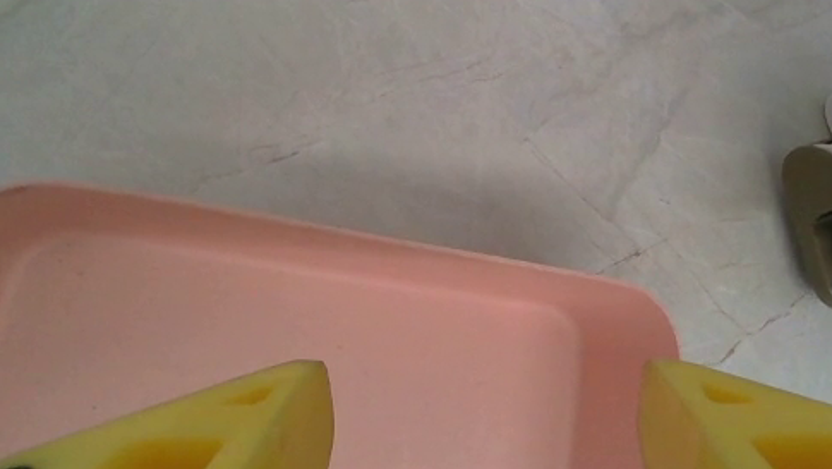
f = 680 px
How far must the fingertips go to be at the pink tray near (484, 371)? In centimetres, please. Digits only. 12.1
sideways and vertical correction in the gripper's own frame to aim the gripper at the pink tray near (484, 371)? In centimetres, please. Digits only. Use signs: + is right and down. 0.1, 8.3
